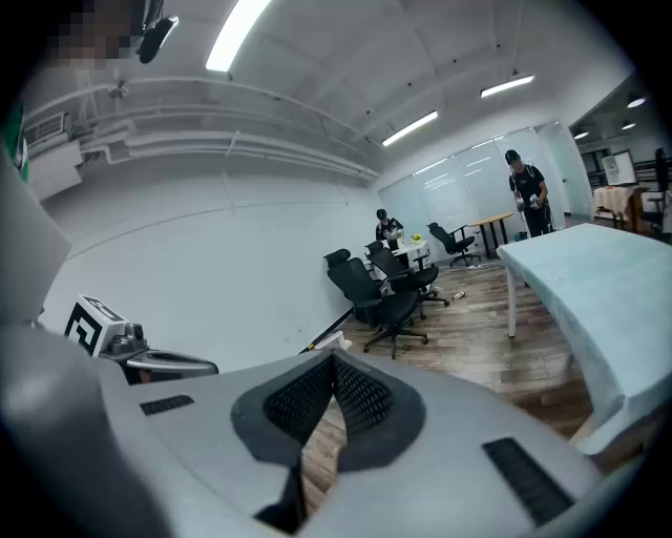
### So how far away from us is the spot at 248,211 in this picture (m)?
approximately 1.79 m

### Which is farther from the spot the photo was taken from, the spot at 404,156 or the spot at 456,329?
the spot at 404,156

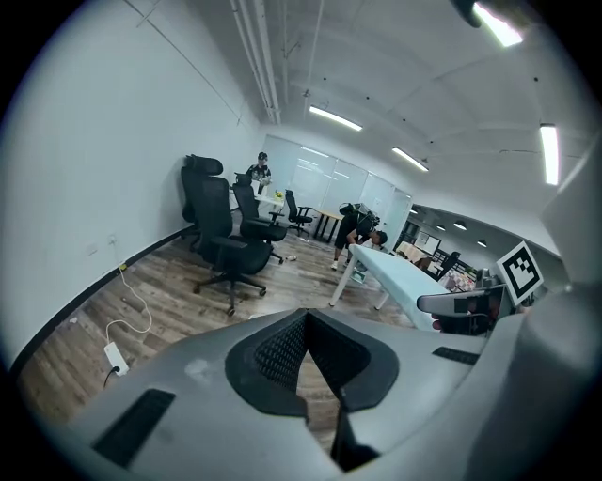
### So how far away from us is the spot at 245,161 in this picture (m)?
approximately 3.03 m

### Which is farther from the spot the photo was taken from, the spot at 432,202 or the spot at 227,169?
the spot at 432,202

